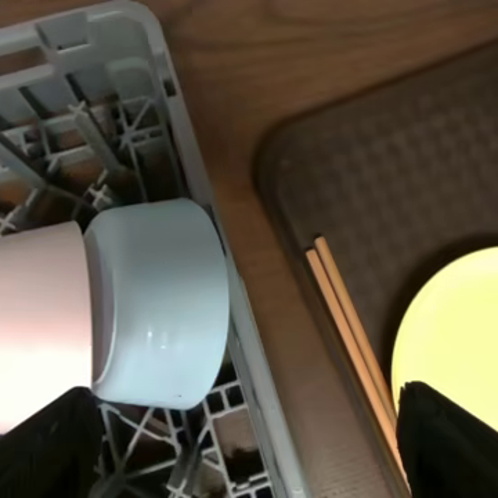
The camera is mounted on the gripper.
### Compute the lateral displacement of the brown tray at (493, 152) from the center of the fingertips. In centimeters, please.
20.0 to the right

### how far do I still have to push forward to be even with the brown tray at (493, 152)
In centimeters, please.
28.0

